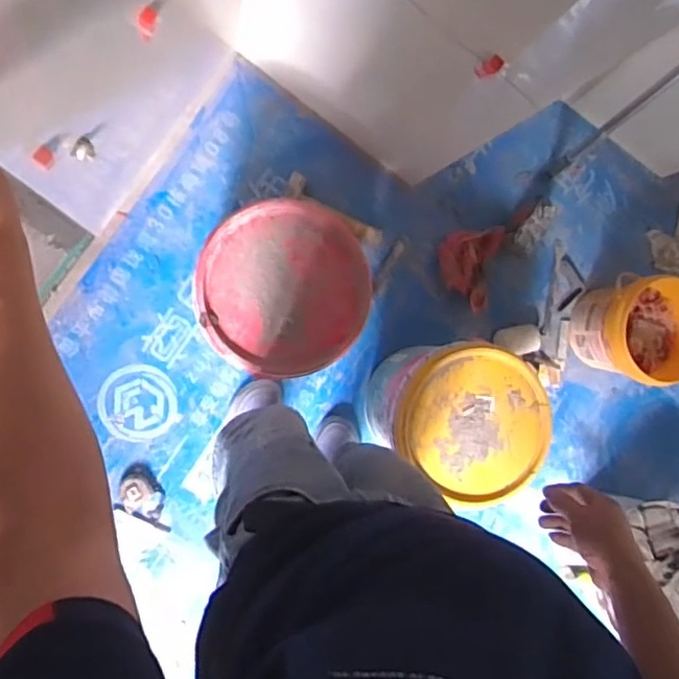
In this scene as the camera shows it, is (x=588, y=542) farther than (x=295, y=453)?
No

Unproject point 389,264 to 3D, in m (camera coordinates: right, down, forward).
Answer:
(0.113, -0.170, 1.455)

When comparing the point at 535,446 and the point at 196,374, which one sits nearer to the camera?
the point at 535,446

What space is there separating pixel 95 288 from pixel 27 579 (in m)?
1.062

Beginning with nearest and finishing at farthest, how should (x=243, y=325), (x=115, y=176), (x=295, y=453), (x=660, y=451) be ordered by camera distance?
(x=295, y=453) < (x=243, y=325) < (x=115, y=176) < (x=660, y=451)

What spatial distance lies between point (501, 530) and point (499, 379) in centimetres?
48.3

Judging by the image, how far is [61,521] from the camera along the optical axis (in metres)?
0.407

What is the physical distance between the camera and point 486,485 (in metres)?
1.186

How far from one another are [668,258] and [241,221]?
109.2 centimetres

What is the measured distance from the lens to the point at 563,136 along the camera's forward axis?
151.2 centimetres

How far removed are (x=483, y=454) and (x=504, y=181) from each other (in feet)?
2.222

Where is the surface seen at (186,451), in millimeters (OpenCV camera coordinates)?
(-331, 243, 1385)

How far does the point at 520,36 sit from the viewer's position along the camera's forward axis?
1.452m

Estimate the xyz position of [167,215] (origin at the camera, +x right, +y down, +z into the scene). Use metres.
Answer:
(-0.370, -0.266, 1.378)

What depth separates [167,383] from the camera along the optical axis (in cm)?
137.0

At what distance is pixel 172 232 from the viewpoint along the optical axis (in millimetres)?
1379

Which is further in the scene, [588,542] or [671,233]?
[671,233]

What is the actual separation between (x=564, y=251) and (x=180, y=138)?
3.038ft

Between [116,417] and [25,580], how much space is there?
100.0cm

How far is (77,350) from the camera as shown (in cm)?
134.3

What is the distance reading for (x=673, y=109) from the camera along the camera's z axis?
143.4 centimetres

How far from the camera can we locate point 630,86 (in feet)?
4.252

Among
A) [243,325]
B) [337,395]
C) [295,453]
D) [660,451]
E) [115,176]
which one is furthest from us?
[660,451]
